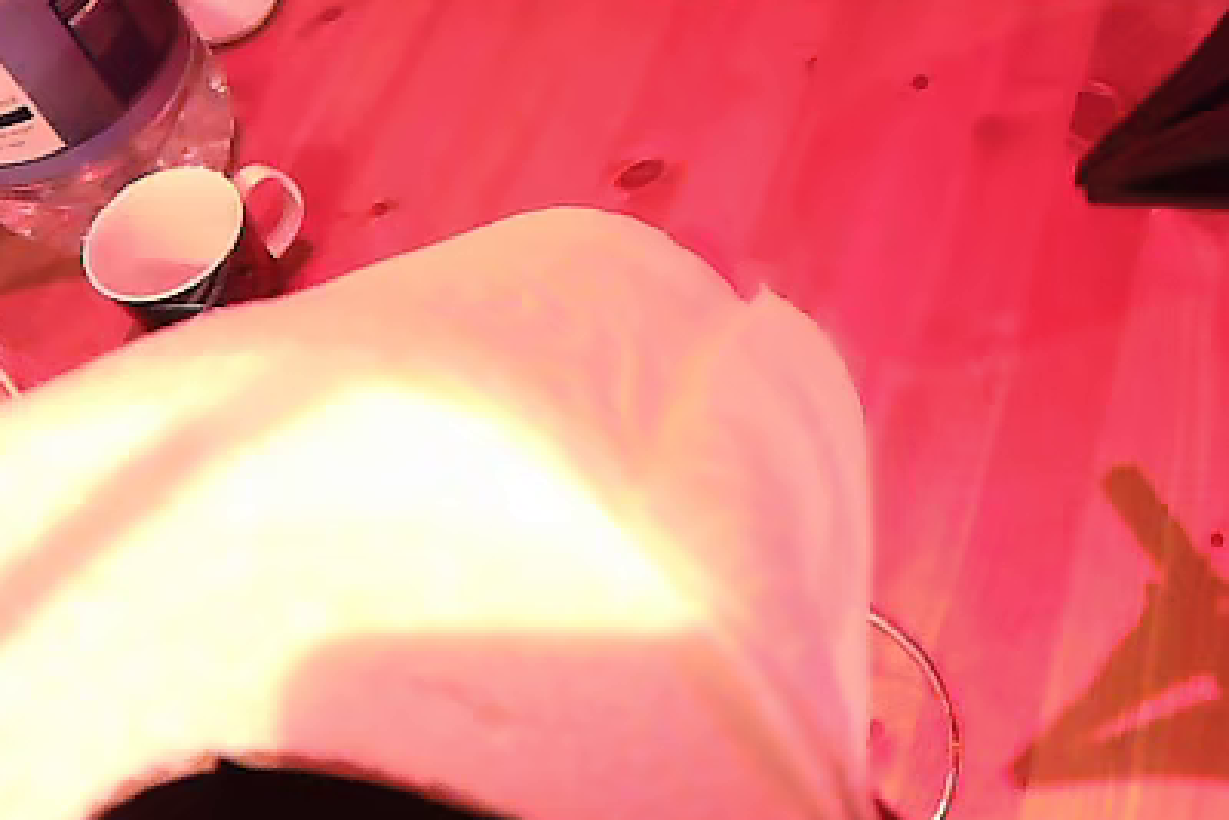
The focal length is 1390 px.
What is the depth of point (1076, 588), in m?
0.580
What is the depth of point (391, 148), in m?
0.791
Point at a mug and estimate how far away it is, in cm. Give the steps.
Pixel: (173, 247)
Edges: (84, 270), (302, 208)
Size in pixels = √((302 − 84)² + (270 − 208)²) = 227 px
Physical size ≈ 11.6 cm
Distance = focal length × physical size ÷ size in pixels = 1390 × 11.6 ÷ 227 = 71.0 cm
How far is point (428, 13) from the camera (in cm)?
84.1
